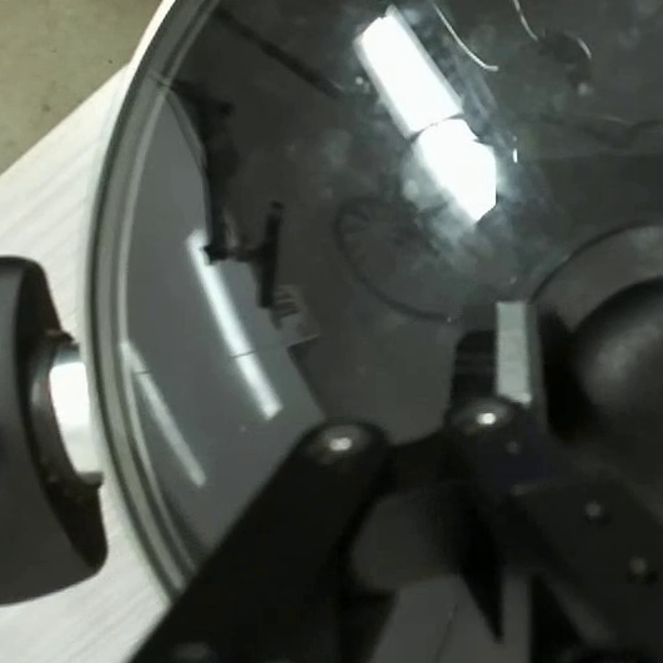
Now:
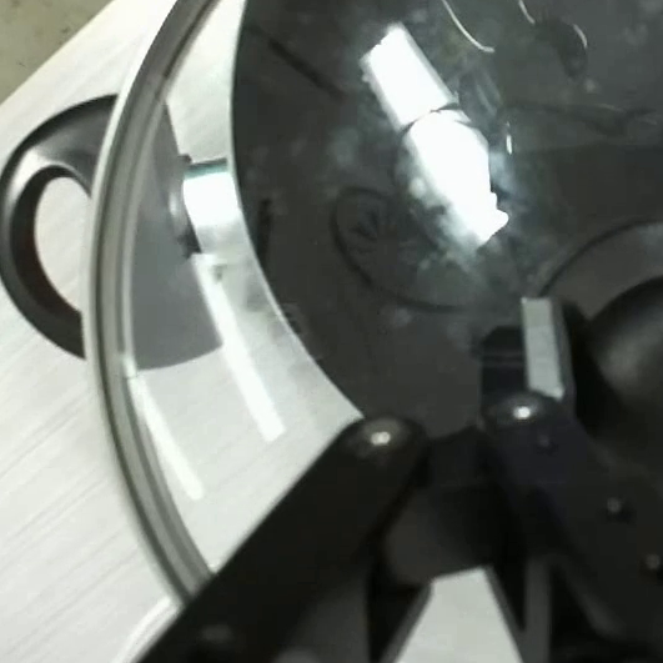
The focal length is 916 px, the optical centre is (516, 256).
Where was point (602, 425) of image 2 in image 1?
moved
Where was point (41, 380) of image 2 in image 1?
out of view
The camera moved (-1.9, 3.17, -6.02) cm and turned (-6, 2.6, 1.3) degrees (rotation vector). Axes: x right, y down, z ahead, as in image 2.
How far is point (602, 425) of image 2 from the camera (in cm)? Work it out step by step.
Match in image 1: it moved, so can't triangulate
Estimated depth: about 15.0 cm
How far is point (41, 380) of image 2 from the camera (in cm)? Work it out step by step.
Match in image 1: out of view, so can't triangulate
Estimated depth: about 40.8 cm
